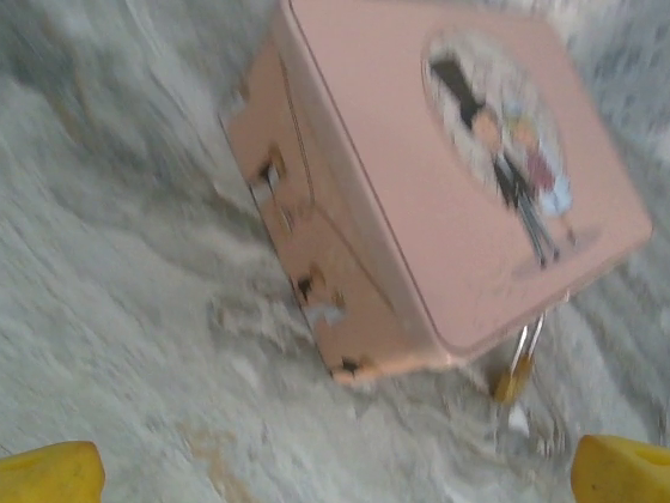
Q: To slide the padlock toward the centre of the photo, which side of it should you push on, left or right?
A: right
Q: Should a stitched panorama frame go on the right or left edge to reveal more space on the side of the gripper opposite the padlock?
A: left
